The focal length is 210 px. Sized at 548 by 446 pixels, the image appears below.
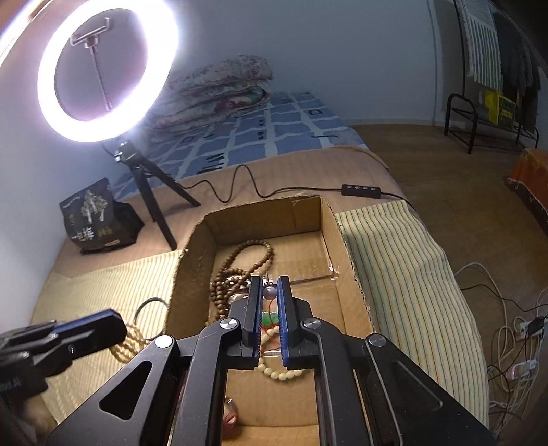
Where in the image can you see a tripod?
[106,69]

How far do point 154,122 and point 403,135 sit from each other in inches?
63.31

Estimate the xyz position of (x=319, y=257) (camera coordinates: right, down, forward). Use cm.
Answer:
(6.2, 3.6, 25.5)

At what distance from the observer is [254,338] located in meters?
0.074

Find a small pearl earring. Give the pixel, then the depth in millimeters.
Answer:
[270, 292], 123 millimeters

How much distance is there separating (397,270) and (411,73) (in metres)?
1.759

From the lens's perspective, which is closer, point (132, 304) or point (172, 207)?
point (132, 304)

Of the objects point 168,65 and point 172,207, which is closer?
point 168,65

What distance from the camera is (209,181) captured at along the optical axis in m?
0.481

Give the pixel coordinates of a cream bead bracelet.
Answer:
(281, 374)

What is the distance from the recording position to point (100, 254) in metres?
0.381

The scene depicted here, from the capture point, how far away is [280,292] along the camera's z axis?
106mm

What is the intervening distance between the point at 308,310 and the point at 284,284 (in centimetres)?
2.4

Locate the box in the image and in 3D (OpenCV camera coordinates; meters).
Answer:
(264, 214), at (-0.007, -0.018, 0.276)

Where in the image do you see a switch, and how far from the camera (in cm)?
[363, 191], 32.6 cm

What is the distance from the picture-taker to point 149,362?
53mm

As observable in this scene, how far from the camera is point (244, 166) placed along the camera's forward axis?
48.9 centimetres

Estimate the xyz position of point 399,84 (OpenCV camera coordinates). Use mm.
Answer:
(1004, -1107, 1111)

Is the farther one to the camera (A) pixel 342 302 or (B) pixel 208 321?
(B) pixel 208 321

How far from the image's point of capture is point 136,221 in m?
0.397

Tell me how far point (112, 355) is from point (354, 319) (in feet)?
1.076

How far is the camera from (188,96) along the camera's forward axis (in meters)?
0.848
